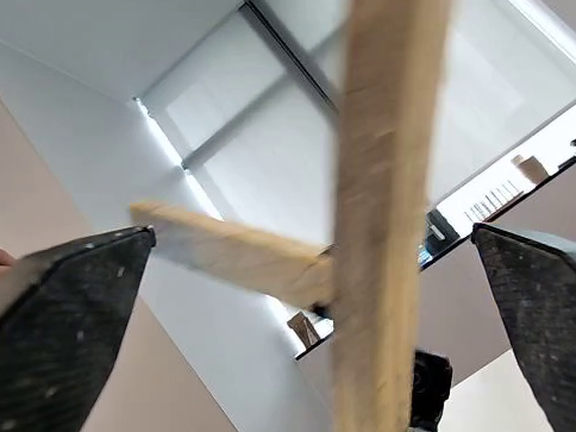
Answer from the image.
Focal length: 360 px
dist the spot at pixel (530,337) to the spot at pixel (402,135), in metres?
Roughly 0.052 metres
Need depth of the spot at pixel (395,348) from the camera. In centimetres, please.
Roughly 10.9 centimetres
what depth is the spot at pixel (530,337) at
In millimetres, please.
Roughly 73 millimetres
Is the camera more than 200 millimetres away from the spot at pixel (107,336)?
No
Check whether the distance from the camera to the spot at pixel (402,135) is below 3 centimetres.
No
